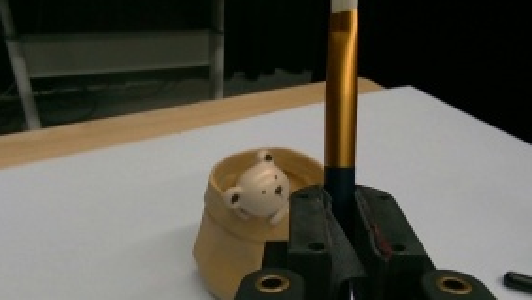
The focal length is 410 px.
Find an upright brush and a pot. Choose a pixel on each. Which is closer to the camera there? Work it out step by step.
Upright brush: pixel (342, 97), depth ≈ 10.9 cm
Pot: pixel (242, 231), depth ≈ 22.3 cm
Compare the depths: 10.9 < 22.3
Closer: upright brush
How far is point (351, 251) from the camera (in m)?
0.09
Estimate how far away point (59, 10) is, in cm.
143.9
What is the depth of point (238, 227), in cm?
22.3
